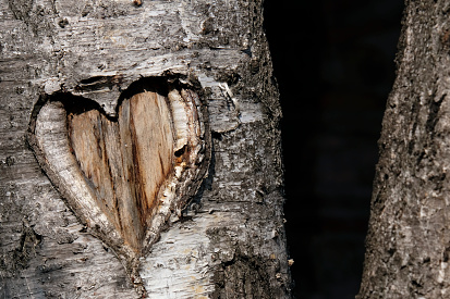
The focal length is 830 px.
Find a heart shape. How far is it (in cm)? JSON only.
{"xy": [124, 159], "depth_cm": 68.0}
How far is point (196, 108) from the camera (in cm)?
66.3
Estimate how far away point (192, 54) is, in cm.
66.1
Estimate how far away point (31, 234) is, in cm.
67.1
